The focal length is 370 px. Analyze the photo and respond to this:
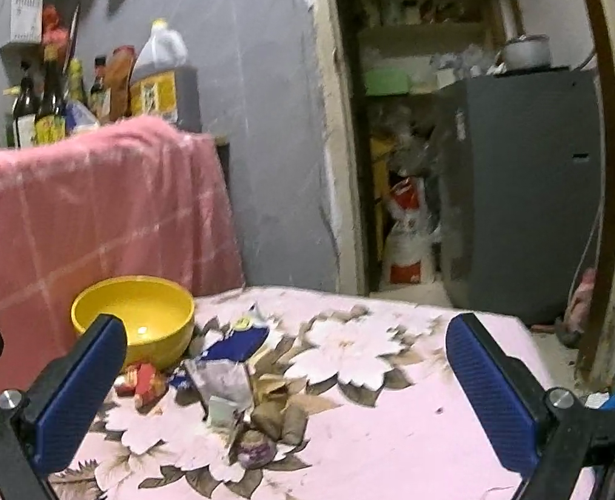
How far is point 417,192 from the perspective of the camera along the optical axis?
161.2cm

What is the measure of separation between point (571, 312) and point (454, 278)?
19.36 inches

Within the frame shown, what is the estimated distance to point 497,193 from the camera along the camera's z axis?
1015mm

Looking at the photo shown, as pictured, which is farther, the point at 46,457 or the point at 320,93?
the point at 320,93

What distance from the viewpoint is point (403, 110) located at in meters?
1.72

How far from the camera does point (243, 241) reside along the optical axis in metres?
0.82

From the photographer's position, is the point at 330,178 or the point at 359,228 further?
the point at 359,228

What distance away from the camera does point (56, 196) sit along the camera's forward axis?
324 mm

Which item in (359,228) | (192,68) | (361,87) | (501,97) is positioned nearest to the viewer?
(192,68)

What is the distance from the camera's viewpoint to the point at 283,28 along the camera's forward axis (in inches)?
26.15

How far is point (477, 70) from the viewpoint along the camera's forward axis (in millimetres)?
1658

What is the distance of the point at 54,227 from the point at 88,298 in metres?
0.10

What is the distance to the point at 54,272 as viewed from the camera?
0.33 m

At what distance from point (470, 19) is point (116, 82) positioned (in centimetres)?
182.4

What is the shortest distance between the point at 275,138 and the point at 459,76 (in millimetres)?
1498

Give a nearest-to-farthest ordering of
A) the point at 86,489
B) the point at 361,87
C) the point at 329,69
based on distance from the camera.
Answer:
1. the point at 86,489
2. the point at 329,69
3. the point at 361,87

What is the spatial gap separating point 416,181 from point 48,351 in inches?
61.89

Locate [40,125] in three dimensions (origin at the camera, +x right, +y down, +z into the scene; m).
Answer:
(-0.555, -0.247, 0.598)

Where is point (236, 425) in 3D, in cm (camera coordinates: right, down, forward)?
(-5.2, 13.6, 26.2)

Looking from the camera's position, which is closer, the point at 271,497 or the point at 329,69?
the point at 271,497

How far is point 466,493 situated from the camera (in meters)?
0.18

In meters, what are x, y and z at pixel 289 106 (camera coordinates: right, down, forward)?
(-0.035, -0.289, 0.715)

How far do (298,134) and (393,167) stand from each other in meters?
1.02
